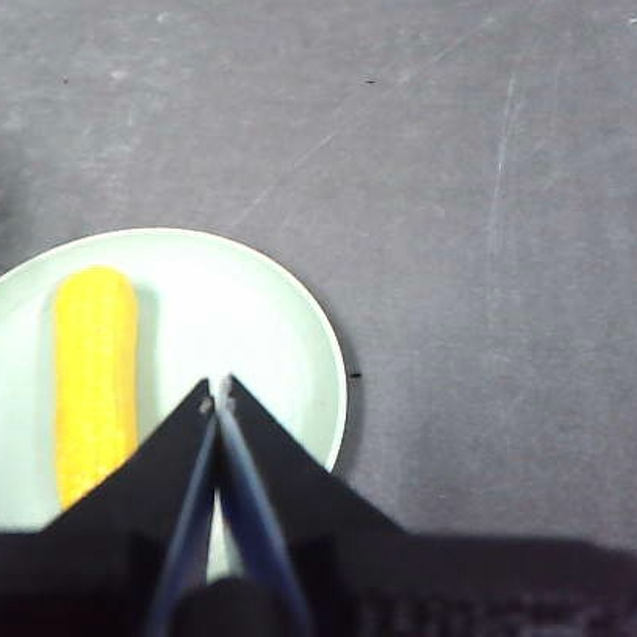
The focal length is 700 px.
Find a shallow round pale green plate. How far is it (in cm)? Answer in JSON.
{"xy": [226, 312], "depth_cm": 36.6}
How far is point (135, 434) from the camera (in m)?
0.302
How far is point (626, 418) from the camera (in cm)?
31.2
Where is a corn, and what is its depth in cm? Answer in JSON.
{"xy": [97, 301], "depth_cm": 33.4}
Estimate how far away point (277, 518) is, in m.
0.082
